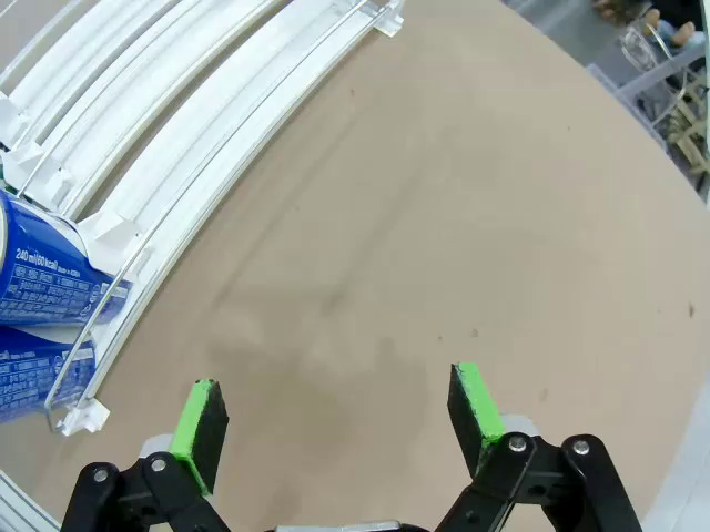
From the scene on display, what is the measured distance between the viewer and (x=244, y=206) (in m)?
0.249

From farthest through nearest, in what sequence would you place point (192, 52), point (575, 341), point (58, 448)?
point (575, 341) → point (192, 52) → point (58, 448)

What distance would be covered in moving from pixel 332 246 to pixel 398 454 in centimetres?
14.4

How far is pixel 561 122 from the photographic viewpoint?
0.310 metres

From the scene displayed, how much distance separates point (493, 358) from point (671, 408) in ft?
0.777

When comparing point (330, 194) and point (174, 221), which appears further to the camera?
point (330, 194)

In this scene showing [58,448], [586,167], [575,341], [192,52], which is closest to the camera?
[58,448]

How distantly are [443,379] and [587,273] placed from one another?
0.153 m

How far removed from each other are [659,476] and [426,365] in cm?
30.4

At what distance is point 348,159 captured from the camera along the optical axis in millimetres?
267

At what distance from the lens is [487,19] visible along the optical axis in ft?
1.023

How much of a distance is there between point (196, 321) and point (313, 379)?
0.080m

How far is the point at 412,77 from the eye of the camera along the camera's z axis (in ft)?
0.936

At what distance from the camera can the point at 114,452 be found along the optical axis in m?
0.214

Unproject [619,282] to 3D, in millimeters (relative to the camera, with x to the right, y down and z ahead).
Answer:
(230, 6, 301)

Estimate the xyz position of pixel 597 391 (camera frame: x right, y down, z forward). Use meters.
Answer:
(0.200, 0.096, 0.284)

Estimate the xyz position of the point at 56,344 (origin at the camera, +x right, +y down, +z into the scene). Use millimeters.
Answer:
(-150, 34, 161)

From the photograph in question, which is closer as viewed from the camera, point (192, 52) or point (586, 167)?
point (192, 52)

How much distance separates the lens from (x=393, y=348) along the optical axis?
256mm

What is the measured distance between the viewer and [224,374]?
0.770ft

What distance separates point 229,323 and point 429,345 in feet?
0.424

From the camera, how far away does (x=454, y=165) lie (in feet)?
0.923
